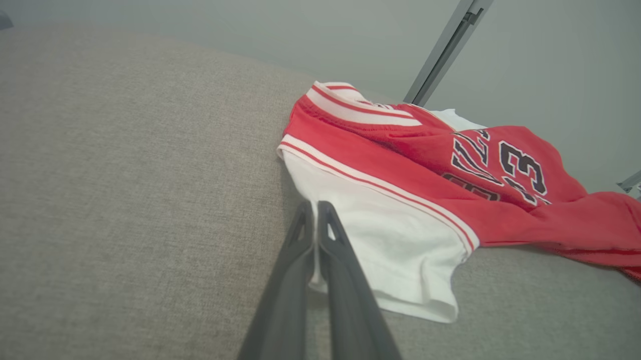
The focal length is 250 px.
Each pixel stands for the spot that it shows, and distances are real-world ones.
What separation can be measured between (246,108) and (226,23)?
0.429 metres

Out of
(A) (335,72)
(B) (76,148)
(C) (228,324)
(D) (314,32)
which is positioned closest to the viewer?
(C) (228,324)

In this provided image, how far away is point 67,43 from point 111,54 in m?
0.047

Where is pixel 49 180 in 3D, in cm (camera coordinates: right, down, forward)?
(-14.7, -0.6, 12.7)

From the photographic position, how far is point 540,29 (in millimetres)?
534

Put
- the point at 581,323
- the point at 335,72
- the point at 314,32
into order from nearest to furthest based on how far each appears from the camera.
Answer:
the point at 581,323
the point at 314,32
the point at 335,72

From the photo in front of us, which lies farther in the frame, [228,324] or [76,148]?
[76,148]

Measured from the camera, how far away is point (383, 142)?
0.681 feet

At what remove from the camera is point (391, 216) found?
156 millimetres

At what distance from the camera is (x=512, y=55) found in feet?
1.903

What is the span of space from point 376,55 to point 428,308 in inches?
23.00

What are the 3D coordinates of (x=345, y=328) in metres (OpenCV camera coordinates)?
(0.006, 0.034, 0.060)

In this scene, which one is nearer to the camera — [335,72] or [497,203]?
[497,203]

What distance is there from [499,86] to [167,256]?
32.27 inches

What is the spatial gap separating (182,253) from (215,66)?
0.224 metres

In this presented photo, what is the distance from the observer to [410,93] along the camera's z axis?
64.6 cm

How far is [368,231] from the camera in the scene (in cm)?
14.7

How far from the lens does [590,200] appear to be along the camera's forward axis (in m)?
0.231

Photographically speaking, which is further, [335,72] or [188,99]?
[335,72]

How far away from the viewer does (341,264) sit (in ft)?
0.245

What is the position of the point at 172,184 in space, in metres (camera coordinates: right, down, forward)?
(-0.089, -0.004, 0.147)

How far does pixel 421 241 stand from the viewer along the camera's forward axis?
151mm

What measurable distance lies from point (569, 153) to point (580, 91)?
247mm
